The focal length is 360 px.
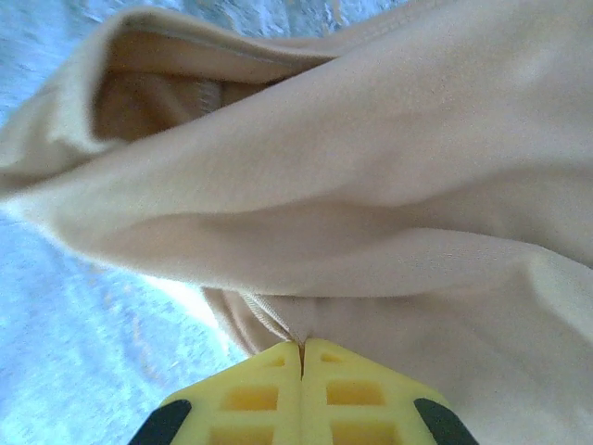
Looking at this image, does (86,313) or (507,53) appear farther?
(86,313)

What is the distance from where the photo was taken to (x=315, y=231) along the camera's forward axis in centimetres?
11.1

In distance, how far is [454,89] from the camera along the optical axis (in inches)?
4.27

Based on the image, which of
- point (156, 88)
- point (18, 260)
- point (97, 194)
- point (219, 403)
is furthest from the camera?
point (18, 260)

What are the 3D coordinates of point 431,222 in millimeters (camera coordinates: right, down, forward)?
(45, 0, 121)

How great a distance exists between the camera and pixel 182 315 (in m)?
0.145

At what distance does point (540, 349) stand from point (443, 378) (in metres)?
0.036

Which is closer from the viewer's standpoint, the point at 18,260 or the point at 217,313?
the point at 217,313

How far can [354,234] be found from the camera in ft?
0.375

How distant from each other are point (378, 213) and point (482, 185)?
36 millimetres

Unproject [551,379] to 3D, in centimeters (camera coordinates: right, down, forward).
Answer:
(9.2, 5.7, 13.0)

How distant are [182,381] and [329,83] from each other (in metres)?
0.128

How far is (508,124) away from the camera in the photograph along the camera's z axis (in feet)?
0.377

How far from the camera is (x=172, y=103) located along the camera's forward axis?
0.391 ft

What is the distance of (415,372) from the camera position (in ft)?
0.419

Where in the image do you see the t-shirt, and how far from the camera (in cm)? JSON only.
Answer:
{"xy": [371, 185], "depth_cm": 11.2}

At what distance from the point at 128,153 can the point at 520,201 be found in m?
0.123

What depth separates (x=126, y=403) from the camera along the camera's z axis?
6.00 inches
